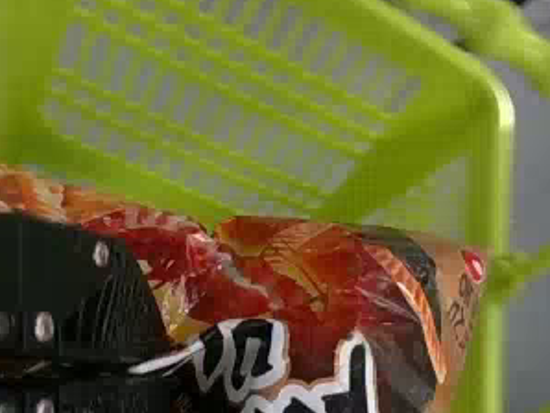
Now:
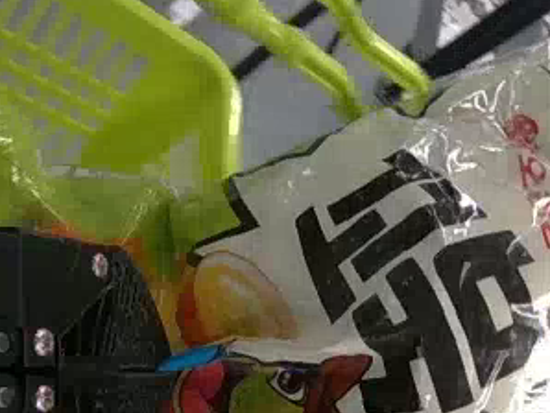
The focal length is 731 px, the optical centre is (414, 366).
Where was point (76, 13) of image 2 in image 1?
[289, 6]
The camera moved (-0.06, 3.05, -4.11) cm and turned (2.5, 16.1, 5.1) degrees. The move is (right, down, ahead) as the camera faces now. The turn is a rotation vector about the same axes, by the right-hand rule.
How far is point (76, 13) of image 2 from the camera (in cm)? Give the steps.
In image 1: (289, 6)
Lens distortion: too large to triangulate
Estimated depth: about 39.3 cm
